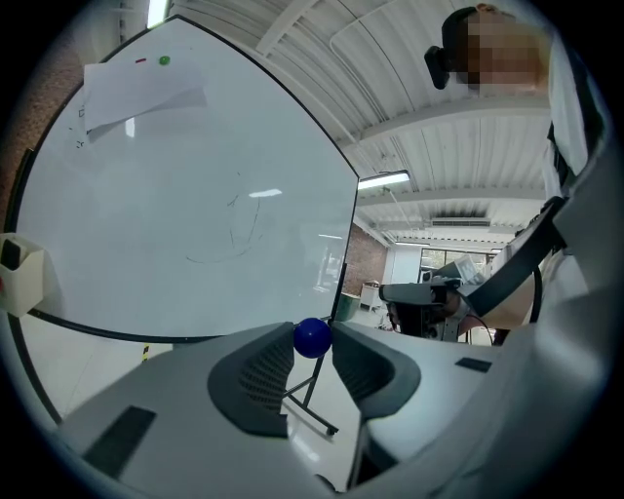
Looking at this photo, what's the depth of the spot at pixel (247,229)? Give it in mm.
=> About 416 mm.
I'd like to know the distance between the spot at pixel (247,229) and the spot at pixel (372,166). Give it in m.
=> About 2.970 m.
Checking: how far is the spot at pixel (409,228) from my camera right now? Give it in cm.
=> About 456.0 cm.
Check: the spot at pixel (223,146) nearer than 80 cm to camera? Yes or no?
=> Yes.
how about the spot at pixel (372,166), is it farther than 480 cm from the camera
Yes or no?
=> No.
